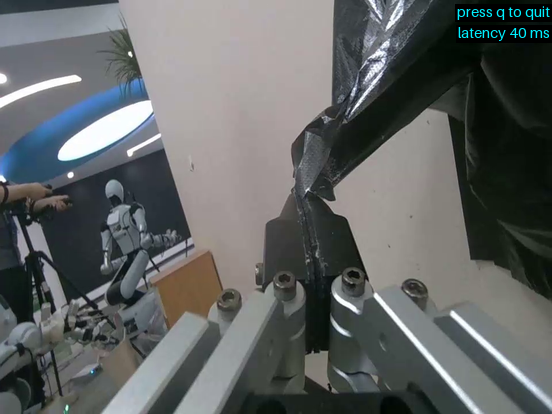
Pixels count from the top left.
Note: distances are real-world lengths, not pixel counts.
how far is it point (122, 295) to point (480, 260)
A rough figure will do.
271 centimetres

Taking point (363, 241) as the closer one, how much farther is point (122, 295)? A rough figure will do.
189 centimetres

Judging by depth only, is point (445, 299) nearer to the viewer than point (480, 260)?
no

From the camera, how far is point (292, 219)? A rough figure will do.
13 centimetres

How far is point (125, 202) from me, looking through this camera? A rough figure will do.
286 centimetres

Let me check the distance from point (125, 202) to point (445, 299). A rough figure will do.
303 centimetres

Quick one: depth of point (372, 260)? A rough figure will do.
57 centimetres

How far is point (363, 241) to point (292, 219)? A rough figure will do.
47 centimetres

